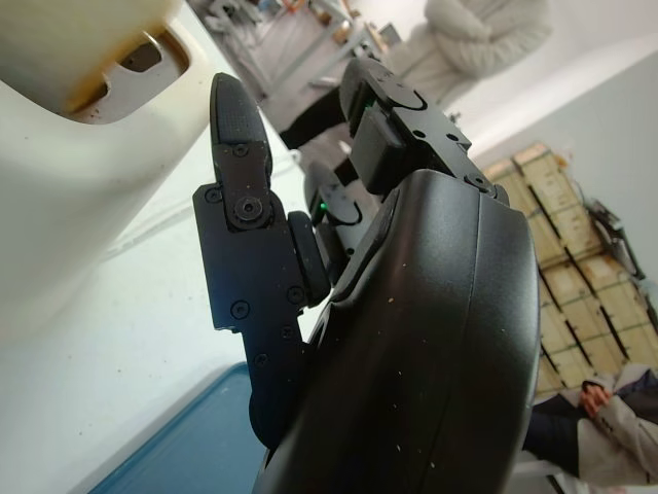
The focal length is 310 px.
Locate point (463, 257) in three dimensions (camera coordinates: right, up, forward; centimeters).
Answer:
(2.9, -0.3, 6.2)

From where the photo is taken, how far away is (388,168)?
97 millimetres

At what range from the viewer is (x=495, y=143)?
2642 millimetres

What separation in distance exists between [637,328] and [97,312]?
130.36 inches

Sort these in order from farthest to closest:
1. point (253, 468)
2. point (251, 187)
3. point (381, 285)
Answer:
point (253, 468) → point (251, 187) → point (381, 285)

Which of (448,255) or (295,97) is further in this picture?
(295,97)

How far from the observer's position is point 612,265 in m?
2.286

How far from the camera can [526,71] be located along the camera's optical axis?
268.5 cm

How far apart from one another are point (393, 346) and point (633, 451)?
1.485 metres

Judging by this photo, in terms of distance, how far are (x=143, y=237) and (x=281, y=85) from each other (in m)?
2.376

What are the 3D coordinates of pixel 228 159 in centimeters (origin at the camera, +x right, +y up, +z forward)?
(-2.4, 2.2, 8.2)

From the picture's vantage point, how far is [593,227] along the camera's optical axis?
233.3 cm

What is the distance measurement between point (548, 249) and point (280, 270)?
304.1cm

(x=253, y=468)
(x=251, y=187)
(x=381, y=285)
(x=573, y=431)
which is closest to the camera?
(x=381, y=285)

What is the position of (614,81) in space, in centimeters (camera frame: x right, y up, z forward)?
(221.2, 119.1, 222.9)

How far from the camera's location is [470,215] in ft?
0.222

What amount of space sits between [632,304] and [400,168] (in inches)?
126.08

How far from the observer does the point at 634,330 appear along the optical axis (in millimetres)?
2248

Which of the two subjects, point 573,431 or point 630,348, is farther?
point 630,348

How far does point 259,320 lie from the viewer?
7.0 centimetres

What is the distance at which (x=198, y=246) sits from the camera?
0.288m

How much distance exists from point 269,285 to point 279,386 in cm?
2.2

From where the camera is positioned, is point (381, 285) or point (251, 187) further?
point (251, 187)
